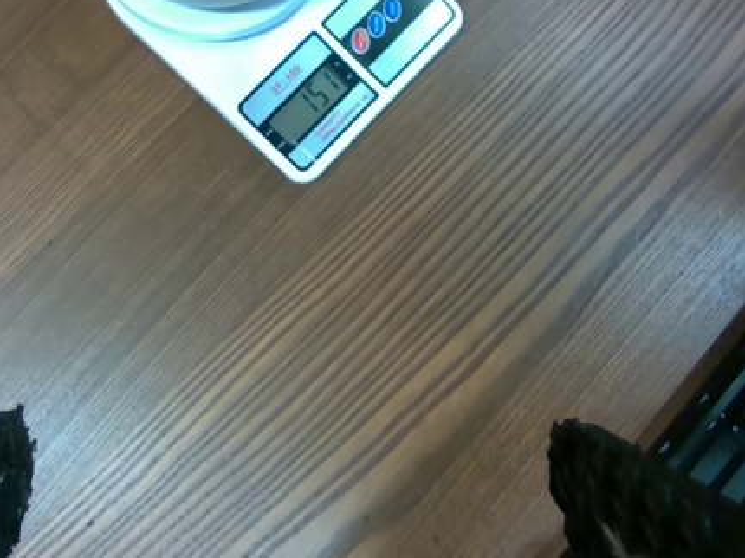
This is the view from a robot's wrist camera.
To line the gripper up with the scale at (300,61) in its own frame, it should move 3 millimetres left and 25 millimetres up.
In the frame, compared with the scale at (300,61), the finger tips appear lower.
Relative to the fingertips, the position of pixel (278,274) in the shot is higher.
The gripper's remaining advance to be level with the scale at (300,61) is 275 millimetres.
